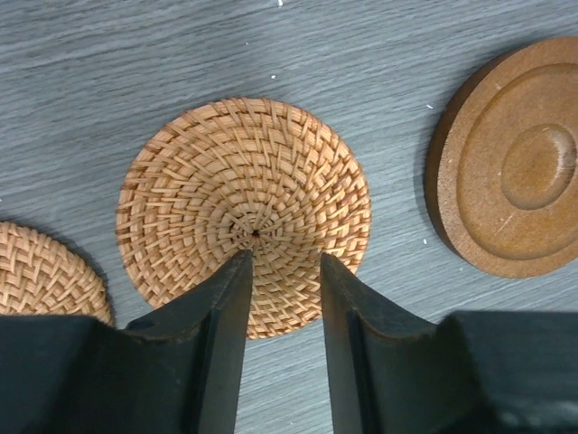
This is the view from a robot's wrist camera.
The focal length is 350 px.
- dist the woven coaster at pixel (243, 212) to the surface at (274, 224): 0.013 metres.
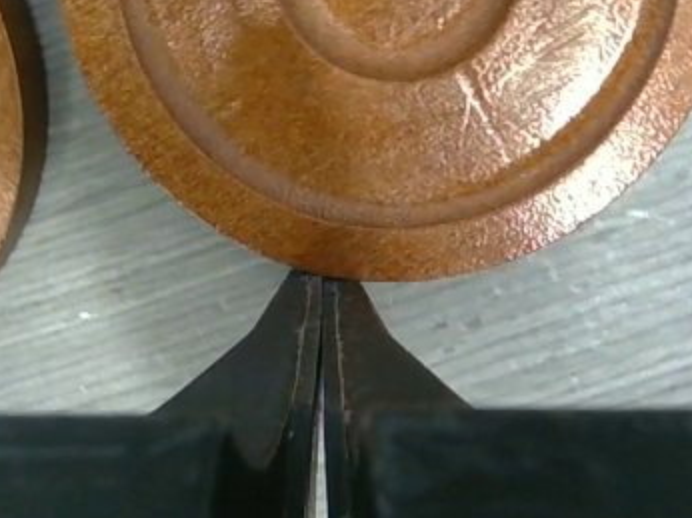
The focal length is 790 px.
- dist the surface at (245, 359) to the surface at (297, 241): 0.039 metres.
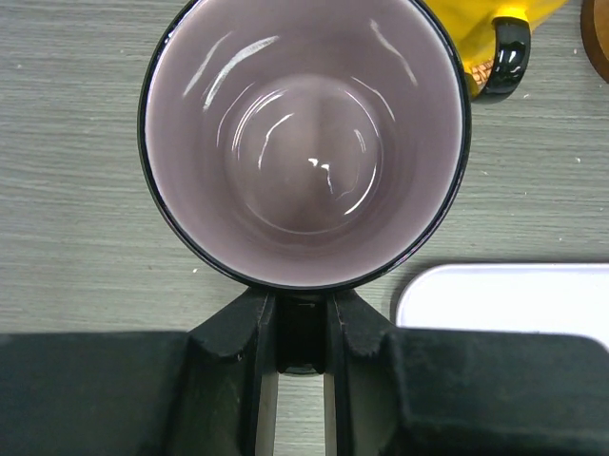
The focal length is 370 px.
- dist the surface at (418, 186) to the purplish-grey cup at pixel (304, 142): 0.046 metres.
